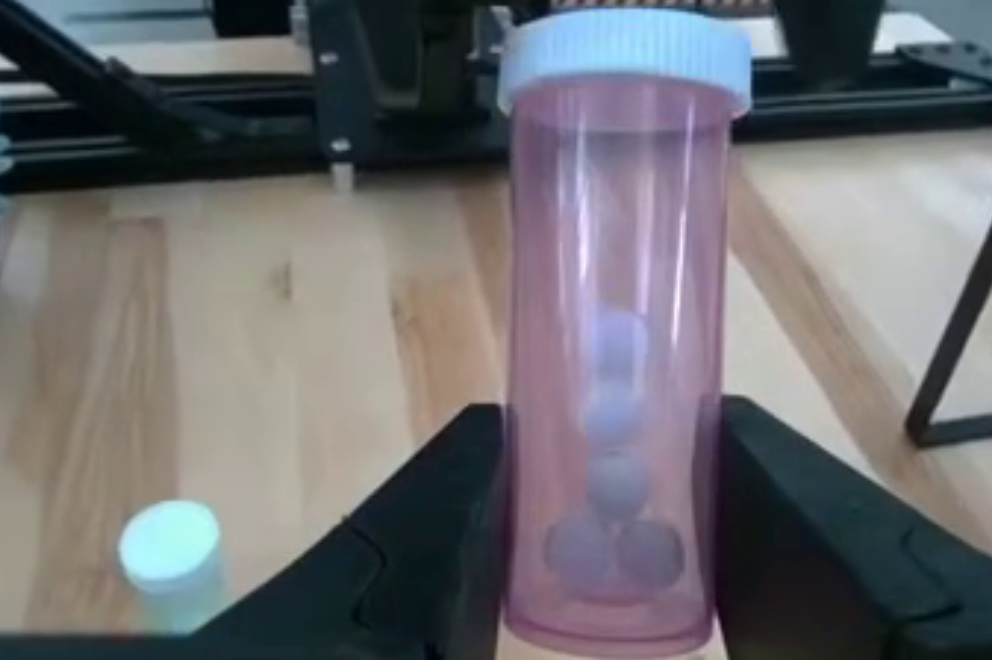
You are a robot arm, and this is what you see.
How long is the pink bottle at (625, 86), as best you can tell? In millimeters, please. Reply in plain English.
Measured end to end, the pink bottle at (625, 86) is approximately 62 mm.
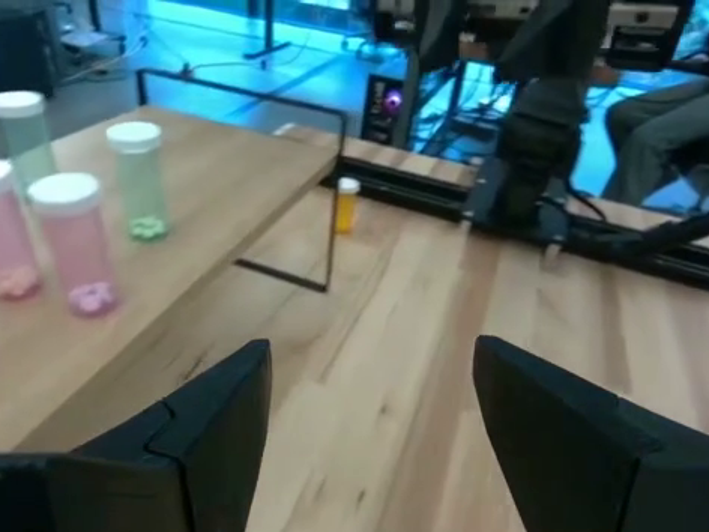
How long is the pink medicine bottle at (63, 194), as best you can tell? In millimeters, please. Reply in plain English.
Measured end to end, the pink medicine bottle at (63, 194) is approximately 65 mm.
